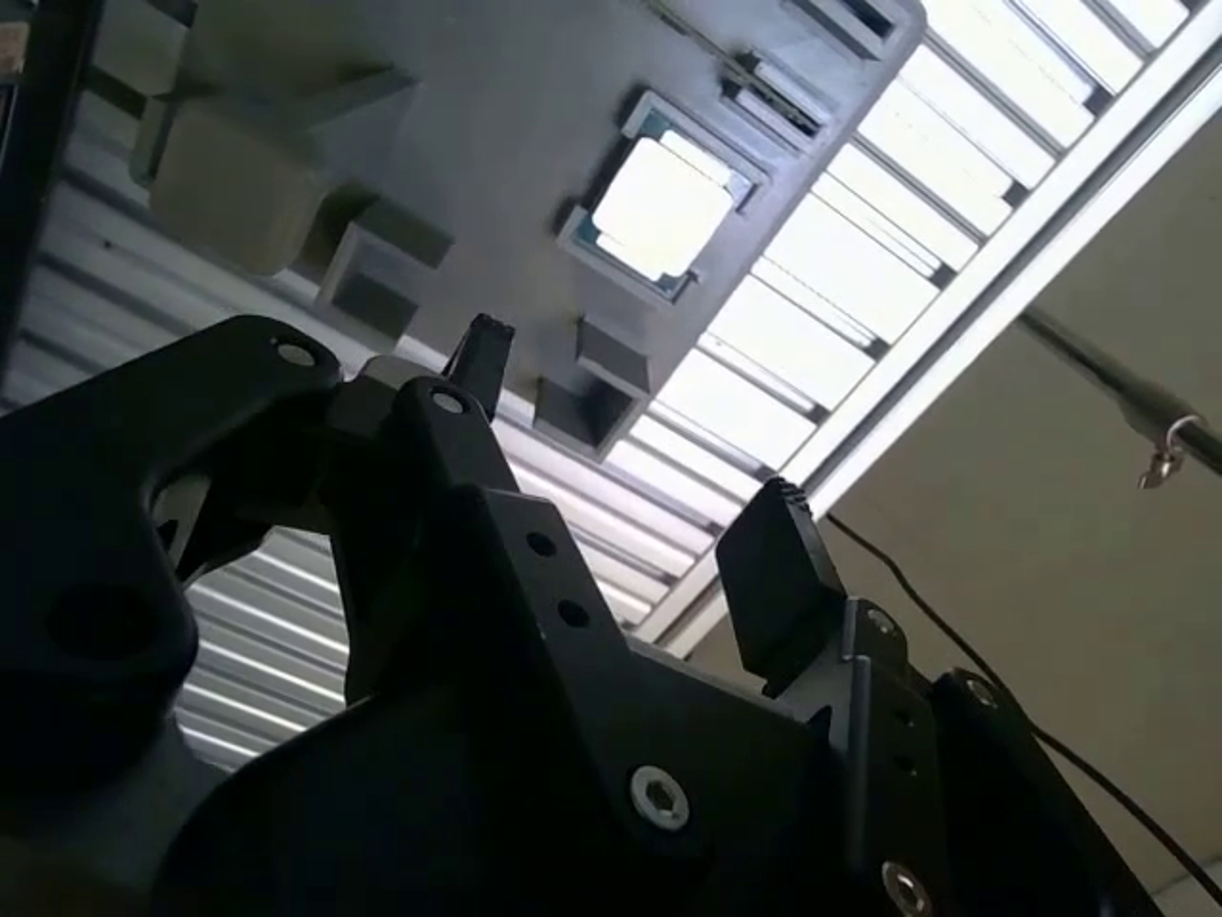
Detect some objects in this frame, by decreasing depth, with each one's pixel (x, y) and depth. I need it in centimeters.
1. white square block: [665, 203]; 28.0 cm
2. white square block: [239, 186]; 15.6 cm

